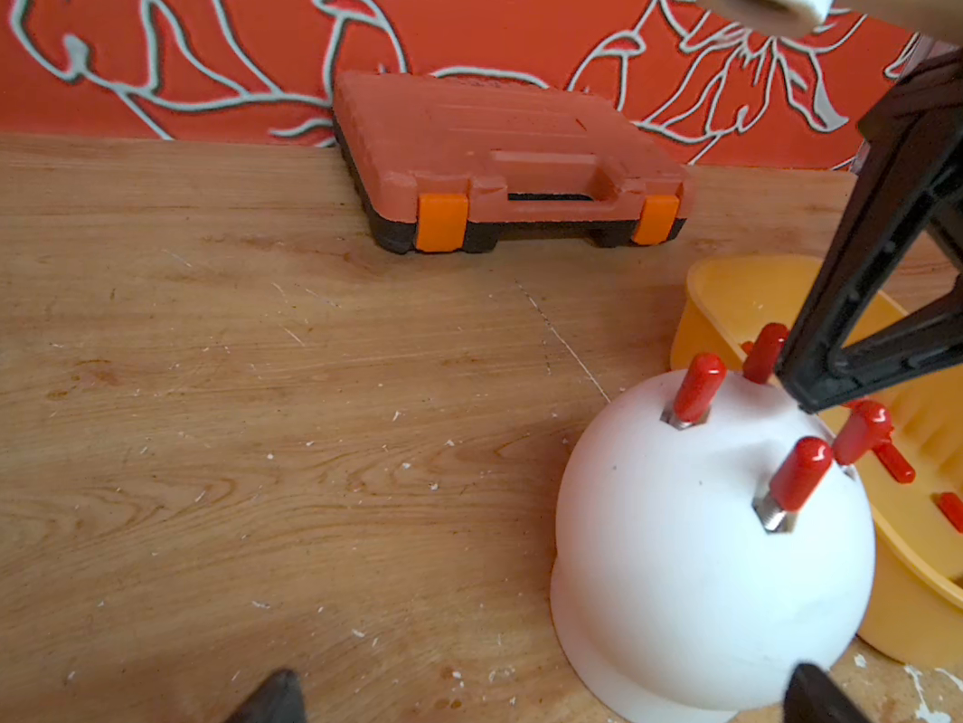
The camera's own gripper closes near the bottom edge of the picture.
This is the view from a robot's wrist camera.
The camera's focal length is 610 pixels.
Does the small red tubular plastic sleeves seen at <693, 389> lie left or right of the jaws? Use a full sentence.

To bring the tool in line with the small red tubular plastic sleeves seen at <693, 389>, nudge it right.

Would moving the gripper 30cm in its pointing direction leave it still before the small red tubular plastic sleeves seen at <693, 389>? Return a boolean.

False

